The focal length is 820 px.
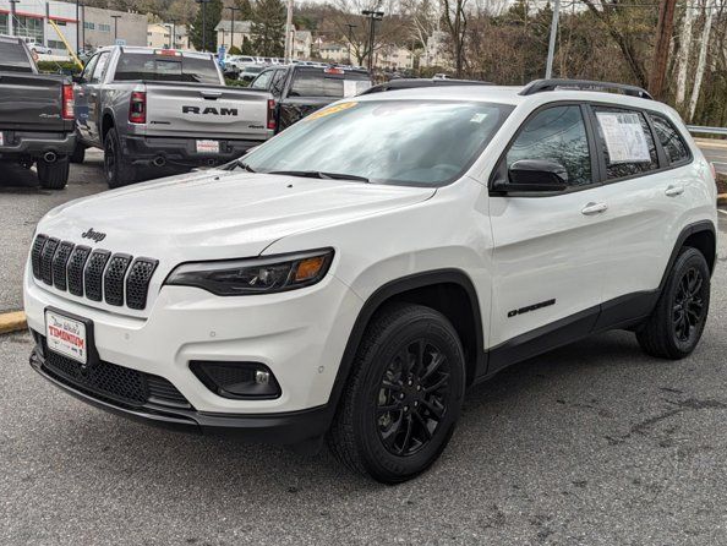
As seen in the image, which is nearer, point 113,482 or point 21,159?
point 113,482

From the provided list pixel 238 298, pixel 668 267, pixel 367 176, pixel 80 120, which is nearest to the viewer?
pixel 238 298

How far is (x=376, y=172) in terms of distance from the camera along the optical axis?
3.98m

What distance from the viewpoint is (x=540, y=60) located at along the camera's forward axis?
47.4 meters

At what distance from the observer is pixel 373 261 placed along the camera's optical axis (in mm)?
3159

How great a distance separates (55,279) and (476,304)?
182cm

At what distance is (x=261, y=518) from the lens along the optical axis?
10.4 ft

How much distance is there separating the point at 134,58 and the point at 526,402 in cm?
930

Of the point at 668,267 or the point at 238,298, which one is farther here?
the point at 668,267

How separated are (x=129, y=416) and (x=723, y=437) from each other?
9.59 feet

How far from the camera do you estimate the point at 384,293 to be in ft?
10.5

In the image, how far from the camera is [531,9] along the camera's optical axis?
4442 centimetres

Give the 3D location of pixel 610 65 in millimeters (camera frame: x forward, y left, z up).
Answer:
(40471, -12182, 10247)

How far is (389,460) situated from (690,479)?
139cm

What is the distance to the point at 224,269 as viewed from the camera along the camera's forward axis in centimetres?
293

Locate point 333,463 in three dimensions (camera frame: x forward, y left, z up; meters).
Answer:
(3.68, 0.14, -0.86)

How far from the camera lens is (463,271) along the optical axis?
3.57 m

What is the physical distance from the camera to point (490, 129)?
405 centimetres

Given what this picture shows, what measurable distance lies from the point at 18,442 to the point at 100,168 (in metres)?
11.5

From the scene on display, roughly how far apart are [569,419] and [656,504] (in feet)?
3.18

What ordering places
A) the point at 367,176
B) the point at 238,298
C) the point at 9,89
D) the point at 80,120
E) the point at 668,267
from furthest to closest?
the point at 80,120 > the point at 9,89 > the point at 668,267 > the point at 367,176 > the point at 238,298

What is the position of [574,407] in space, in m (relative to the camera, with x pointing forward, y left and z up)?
(4.53, -1.17, -0.74)

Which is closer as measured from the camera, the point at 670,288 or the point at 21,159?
the point at 670,288
